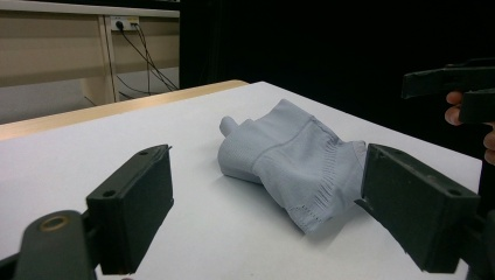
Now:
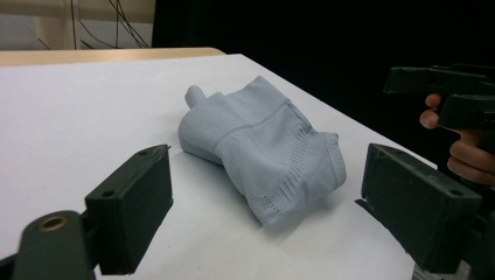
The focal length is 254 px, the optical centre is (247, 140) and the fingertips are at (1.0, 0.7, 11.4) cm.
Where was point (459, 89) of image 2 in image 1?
[478, 83]
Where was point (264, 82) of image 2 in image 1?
[288, 104]
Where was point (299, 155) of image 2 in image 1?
[330, 165]
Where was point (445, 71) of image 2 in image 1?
[460, 69]
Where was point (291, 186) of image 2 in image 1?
[326, 193]
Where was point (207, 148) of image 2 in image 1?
[245, 169]
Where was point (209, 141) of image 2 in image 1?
[246, 163]
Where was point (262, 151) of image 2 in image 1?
[295, 165]
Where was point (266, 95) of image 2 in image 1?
[292, 115]
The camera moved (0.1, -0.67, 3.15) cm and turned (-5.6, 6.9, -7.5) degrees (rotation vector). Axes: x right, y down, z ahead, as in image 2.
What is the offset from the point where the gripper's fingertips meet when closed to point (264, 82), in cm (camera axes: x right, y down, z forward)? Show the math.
Match in image 1: (288, 104)
Lens distortion: small
Corrected for the turn = (288, 104) rotated by (5.6, -6.9, 7.5) degrees = (264, 83)
Disparity in y = 83 - 82 = 1 px, too small to triangulate
Depth by eye ≈ 34.5 cm
Right of the camera = (x - centre x) * depth / focal length = (264 - 247) * 34.5 / 254 = 2.3 cm
Down from the camera = (y - centre y) * depth / focal length = (82 - 140) * 34.5 / 254 = -7.9 cm
From the fingertips = (right, down, depth) - fingertips = (2.3, -7.9, 34.5) - (1.0, 0.7, 11.4) = (1.3, -8.6, 23.1) cm
Between the fingers? no
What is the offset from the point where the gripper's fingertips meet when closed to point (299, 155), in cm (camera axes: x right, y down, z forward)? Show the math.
Match in image 1: (330, 165)
Lens distortion: small
Corrected for the turn = (330, 165) rotated by (5.6, -6.9, 7.5) degrees = (295, 148)
Disparity in y = 148 - 155 = -7 px, too small to triangulate
Depth by eye ≈ 27.8 cm
Right of the camera = (x - centre x) * depth / focal length = (299 - 247) * 27.8 / 254 = 5.7 cm
Down from the camera = (y - centre y) * depth / focal length = (155 - 140) * 27.8 / 254 = 1.6 cm
From the fingertips = (right, down, depth) - fingertips = (5.7, 1.6, 27.8) - (1.0, 0.7, 11.4) = (4.7, 0.9, 16.4) cm
Between the fingers? no
